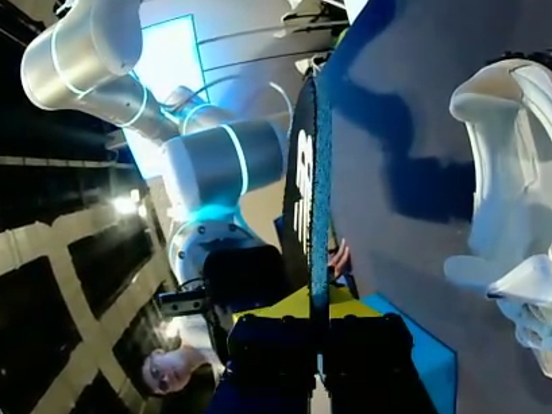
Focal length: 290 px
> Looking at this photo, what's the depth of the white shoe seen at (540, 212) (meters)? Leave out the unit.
0.160
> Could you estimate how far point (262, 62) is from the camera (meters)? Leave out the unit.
1.980
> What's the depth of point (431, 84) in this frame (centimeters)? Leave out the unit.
30.6
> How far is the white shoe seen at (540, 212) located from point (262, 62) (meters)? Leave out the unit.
2.155
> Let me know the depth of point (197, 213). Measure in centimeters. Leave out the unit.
33.2
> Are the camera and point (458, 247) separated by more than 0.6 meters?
no
